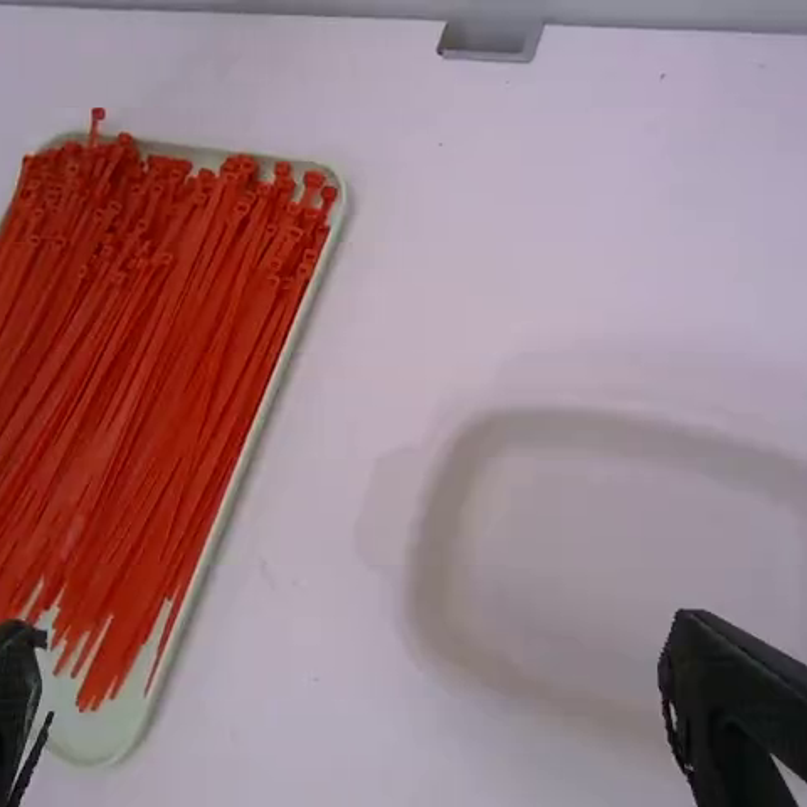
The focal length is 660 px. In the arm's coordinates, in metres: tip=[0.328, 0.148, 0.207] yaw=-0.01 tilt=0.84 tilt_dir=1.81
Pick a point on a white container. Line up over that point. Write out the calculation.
White container: at (634, 557)
Where the gripper would land: (495, 650)
Offset right in the picture: about 0.068 m
Offset up in the picture: about 0.041 m
Picture right, in the arm's axes = (cos(yaw), sin(yaw)) = (cos(-0.01), sin(-0.01)) = (1.000, -0.010)
Picture up, in the arm's axes = (-sin(yaw), cos(yaw)) = (0.010, 1.000)
Move = offset right * picture right + offset up * picture up = 0.068 * (1.000, -0.010) + 0.041 * (0.010, 1.000) = (0.068, 0.040) m
Target = tip + move = (0.328, 0.148) + (0.068, 0.040) = (0.396, 0.188) m
Length of the move = sqrt(0.068^2 + 0.040^2) = 0.079 m
Already lined up (within 0.02 m)? 0.079 >= 0.02, so no
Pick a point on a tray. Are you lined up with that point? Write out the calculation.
Tray: at (121, 737)
Where the gripper would land: (495, 650)
Offset right in the picture: about -0.199 m
Offset up in the picture: about -0.042 m
Picture right, in the arm's axes = (cos(yaw), sin(yaw)) = (cos(-0.01), sin(-0.01)) = (1.000, -0.010)
Picture up, in the arm's axes = (-sin(yaw), cos(yaw)) = (0.010, 1.000)
Move = offset right * picture right + offset up * picture up = -0.199 * (1.000, -0.010) + (-0.042) * (0.010, 1.000) = (-0.199, -0.040) m
Target = tip + move = (0.328, 0.148) + (-0.199, -0.040) = (0.129, 0.108) m
Length of the move = sqrt((-0.199)^2 + (-0.040)^2) = 0.203 m
Lined up (within 0.02 m)? 0.203 >= 0.02, so no
